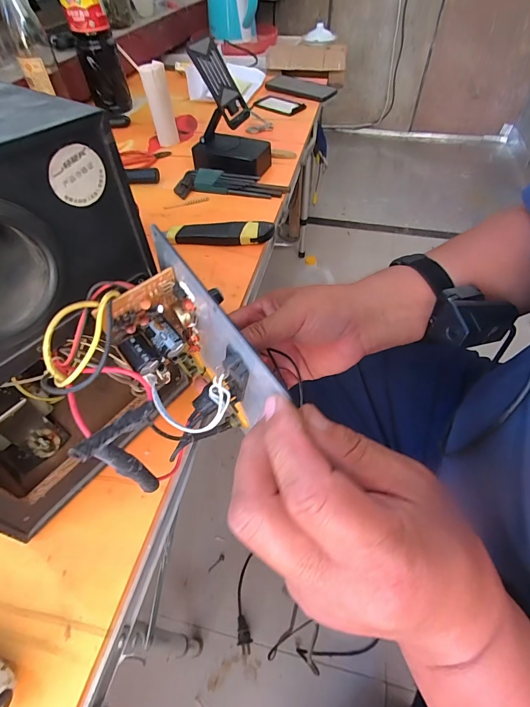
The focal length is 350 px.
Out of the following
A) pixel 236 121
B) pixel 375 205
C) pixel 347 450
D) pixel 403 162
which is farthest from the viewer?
pixel 403 162

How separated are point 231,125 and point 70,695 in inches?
25.32

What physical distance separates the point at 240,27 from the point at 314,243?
29.33 inches

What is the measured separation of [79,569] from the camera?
0.24m

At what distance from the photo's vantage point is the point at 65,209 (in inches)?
6.74

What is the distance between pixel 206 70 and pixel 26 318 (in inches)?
20.35

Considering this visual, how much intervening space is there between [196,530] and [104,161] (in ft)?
2.40

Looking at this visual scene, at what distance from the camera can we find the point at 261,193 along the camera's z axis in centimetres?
55.1

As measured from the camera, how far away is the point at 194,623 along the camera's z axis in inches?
25.67

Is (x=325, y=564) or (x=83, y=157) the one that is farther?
(x=83, y=157)

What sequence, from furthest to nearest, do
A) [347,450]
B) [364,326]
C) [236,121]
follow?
[236,121]
[364,326]
[347,450]

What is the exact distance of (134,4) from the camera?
965 mm

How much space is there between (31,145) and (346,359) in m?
0.25

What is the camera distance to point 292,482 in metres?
0.13

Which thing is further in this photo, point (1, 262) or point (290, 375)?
point (290, 375)

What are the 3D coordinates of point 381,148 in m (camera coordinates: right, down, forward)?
(0.596, -1.042, 1.742)

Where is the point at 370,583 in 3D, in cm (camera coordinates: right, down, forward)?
(3.8, 8.1, 12.6)

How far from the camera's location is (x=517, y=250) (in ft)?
0.93

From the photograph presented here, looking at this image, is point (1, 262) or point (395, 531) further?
point (1, 262)

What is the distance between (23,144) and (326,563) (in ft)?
0.67

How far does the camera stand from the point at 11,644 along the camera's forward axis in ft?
0.71

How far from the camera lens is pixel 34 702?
0.663ft

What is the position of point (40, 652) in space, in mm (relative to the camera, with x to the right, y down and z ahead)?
(-131, 175, 216)
